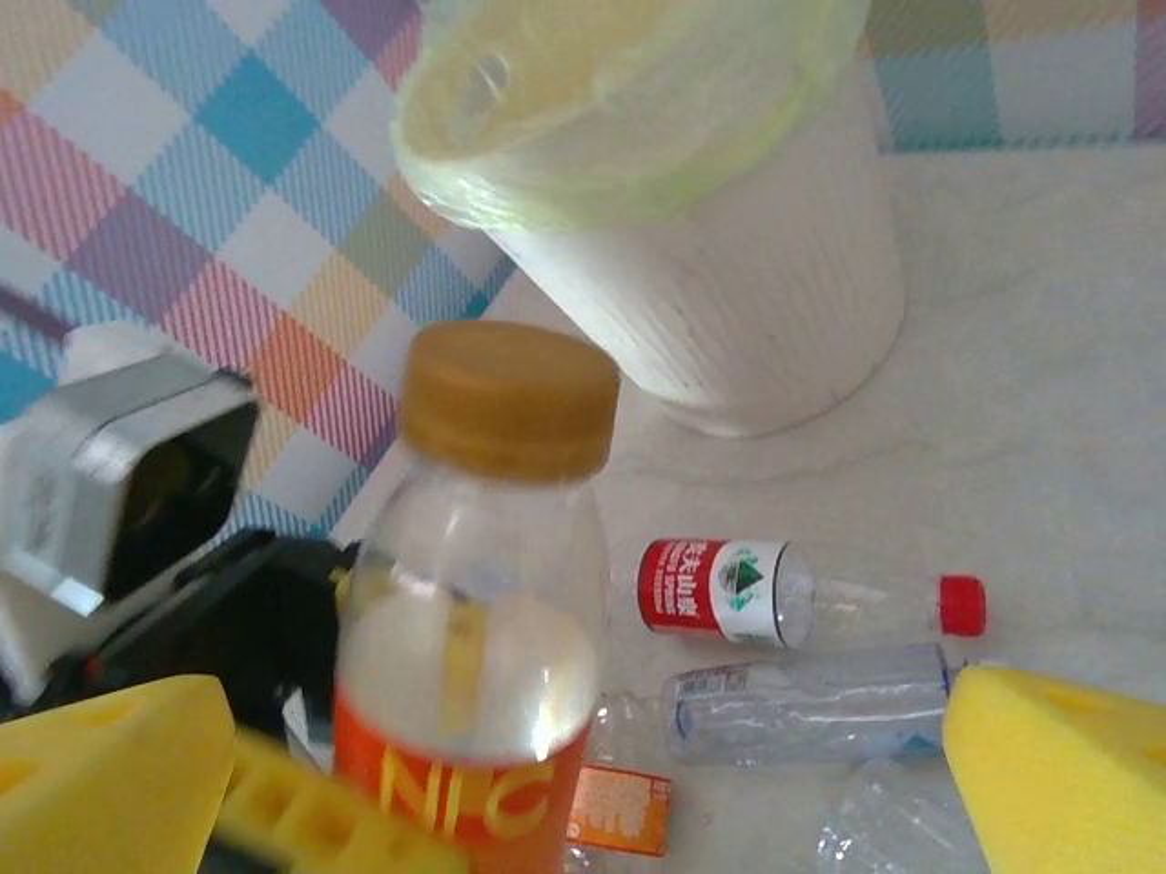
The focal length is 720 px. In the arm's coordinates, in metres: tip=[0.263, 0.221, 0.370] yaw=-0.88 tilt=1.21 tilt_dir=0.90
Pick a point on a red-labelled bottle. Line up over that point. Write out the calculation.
Red-labelled bottle: at (727, 590)
Going straight down, the gripper lands: below the image
Offset right in the image: about -0.066 m
Offset up in the image: about 0.167 m
Image right, in the arm's axes = (cos(yaw), sin(yaw)) = (cos(-0.88), sin(-0.88)) = (0.637, -0.771)
Image up, in the arm's axes = (-sin(yaw), cos(yaw)) = (0.771, 0.637)
Move = offset right * image right + offset up * image up = -0.066 * (0.637, -0.771) + 0.167 * (0.771, 0.637) = (0.087, 0.157) m
Target = tip + move = (0.263, 0.221) + (0.087, 0.157) = (0.350, 0.378) m
Distance to move = sqrt(0.087^2 + 0.157^2) = 0.179 m
Already lined up (within 0.02 m)? 0.179 >= 0.02, so no
